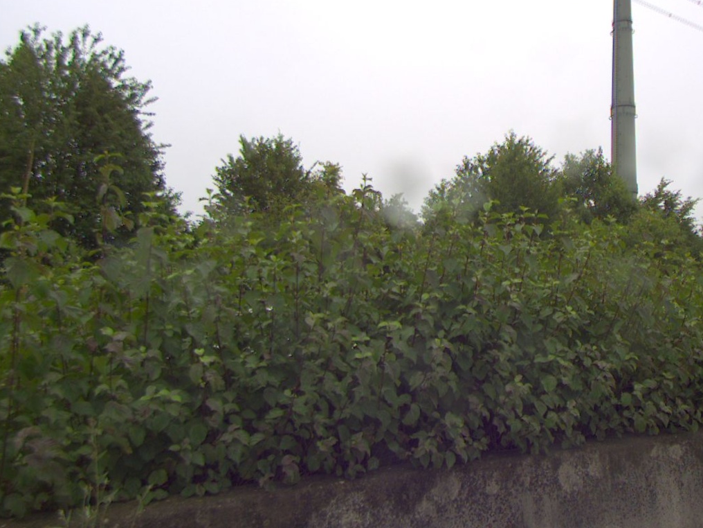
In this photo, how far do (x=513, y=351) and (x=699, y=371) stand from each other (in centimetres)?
114

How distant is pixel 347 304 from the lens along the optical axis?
2.96 m

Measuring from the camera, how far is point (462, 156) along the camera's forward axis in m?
38.7

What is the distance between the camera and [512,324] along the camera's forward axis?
2.87 m

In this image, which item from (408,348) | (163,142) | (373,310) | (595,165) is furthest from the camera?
(595,165)

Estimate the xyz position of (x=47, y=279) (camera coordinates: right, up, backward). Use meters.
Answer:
(-1.03, -0.05, -2.46)

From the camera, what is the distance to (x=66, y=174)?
2527cm

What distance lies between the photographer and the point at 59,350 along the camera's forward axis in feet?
7.96

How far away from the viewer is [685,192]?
42.0 m

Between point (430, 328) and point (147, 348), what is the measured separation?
1.06m

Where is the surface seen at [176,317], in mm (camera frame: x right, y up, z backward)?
(-677, -202, -2760)

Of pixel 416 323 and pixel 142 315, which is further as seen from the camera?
pixel 416 323

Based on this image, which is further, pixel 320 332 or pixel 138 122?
pixel 138 122

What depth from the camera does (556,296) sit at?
294 centimetres

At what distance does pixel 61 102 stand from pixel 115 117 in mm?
2200

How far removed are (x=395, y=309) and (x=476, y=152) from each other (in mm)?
36307

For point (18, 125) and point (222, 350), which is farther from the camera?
point (18, 125)

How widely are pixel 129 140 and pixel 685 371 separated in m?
27.3

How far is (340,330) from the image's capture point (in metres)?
2.62

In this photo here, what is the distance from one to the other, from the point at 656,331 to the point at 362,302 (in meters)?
1.54

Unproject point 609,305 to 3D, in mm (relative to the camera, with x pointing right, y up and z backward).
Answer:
(1184, -182, -3013)

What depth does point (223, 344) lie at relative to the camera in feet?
9.19

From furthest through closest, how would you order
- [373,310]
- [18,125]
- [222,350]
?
[18,125] > [373,310] > [222,350]
